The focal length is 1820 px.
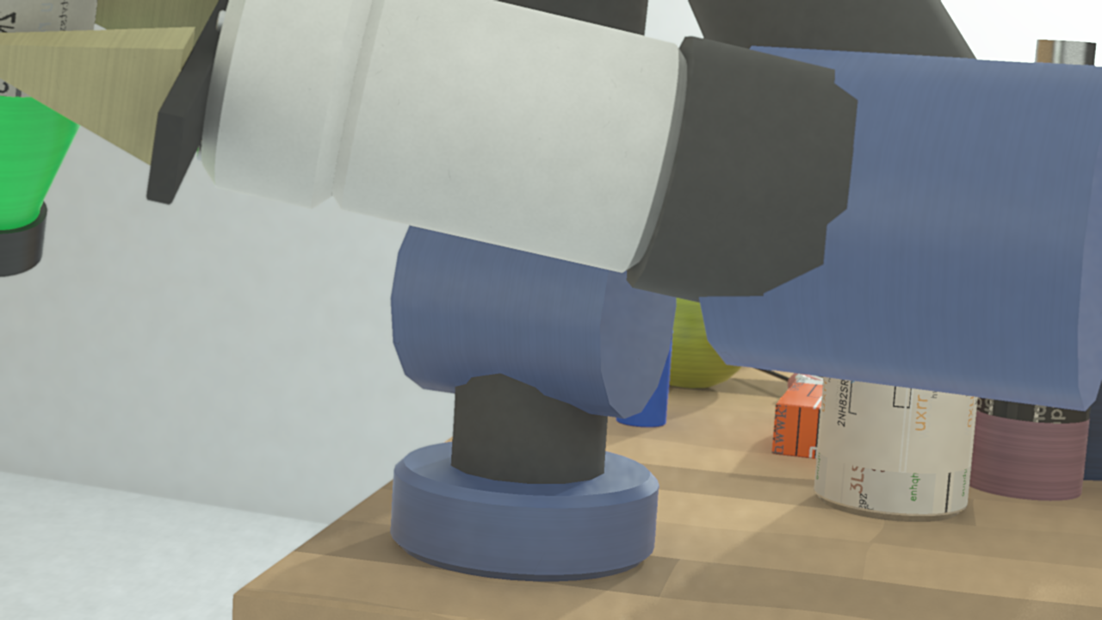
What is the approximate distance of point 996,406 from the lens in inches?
36.43

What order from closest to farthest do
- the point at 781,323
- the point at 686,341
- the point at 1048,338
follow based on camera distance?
the point at 1048,338
the point at 781,323
the point at 686,341

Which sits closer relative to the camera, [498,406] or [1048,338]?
[1048,338]

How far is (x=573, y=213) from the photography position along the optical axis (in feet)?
1.434

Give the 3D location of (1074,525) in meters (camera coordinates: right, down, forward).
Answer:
(0.251, 0.103, 0.873)

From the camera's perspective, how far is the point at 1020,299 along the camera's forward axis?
1.379 feet

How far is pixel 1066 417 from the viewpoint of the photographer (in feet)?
3.011

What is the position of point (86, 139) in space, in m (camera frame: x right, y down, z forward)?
(-1.034, -0.378, 4.051)

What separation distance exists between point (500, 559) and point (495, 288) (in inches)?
4.21

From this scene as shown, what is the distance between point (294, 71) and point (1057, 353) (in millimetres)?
189

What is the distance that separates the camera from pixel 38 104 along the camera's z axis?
0.441 metres

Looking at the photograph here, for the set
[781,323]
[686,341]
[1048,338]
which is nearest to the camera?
[1048,338]

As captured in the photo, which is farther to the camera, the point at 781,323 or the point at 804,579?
the point at 804,579

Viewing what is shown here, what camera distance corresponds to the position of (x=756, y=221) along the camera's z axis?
434 mm

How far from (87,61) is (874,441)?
521 mm

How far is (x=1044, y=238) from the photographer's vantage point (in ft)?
1.359

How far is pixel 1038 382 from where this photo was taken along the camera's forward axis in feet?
1.424

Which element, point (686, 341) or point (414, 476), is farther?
point (686, 341)

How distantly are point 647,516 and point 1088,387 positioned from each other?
1.056ft

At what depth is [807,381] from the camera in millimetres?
1066

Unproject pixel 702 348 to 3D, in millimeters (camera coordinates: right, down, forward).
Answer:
(95, 24, 1143)

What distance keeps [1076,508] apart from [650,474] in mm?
262
